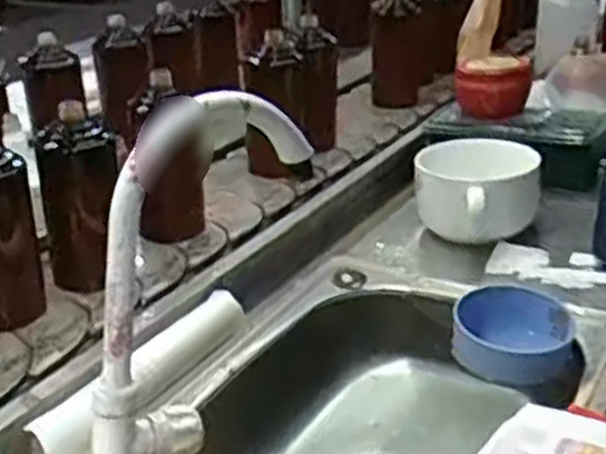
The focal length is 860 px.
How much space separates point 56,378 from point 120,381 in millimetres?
140

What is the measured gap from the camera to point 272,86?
3.816 feet

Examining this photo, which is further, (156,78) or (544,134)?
(544,134)

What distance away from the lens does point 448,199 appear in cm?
105.6

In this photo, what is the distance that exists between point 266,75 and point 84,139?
0.36m

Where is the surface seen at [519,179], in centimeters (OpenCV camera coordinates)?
(25.3, -5.5, 101.7)

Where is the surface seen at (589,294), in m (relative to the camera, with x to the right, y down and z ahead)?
(0.301, 0.071, 0.917)

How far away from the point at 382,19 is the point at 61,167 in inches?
28.36

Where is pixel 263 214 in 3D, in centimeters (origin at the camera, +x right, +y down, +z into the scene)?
(-4.8, -1.6, 105.7)

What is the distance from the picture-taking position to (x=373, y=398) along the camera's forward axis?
86.8cm

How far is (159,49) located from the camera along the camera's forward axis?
1.40m

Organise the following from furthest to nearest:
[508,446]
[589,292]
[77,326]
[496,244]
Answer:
[496,244] → [589,292] → [77,326] → [508,446]

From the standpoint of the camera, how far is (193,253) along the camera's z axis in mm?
978

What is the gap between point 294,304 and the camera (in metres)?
0.93

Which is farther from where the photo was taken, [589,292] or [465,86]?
[465,86]

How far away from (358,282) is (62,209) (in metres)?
0.33

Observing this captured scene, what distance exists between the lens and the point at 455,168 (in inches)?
41.65

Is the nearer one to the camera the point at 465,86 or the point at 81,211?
the point at 81,211

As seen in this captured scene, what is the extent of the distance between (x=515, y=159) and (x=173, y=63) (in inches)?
23.41

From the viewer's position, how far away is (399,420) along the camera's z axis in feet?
2.76

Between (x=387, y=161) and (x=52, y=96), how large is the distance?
0.47m

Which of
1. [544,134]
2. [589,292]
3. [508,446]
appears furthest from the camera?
[544,134]

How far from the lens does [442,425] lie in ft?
2.76
